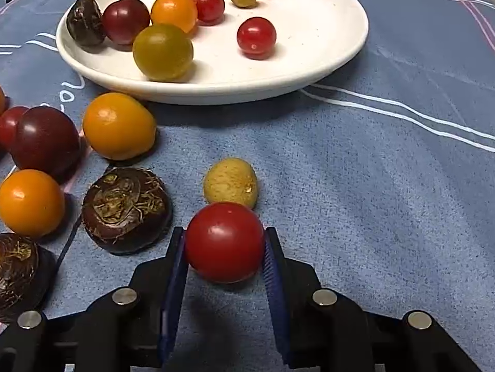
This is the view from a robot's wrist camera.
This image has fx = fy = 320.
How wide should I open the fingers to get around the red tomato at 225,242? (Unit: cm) 2.9 cm
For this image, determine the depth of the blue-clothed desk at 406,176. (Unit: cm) 16.2 cm
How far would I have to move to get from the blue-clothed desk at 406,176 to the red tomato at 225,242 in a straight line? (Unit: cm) 11.8 cm
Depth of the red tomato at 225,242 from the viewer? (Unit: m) 0.106 m
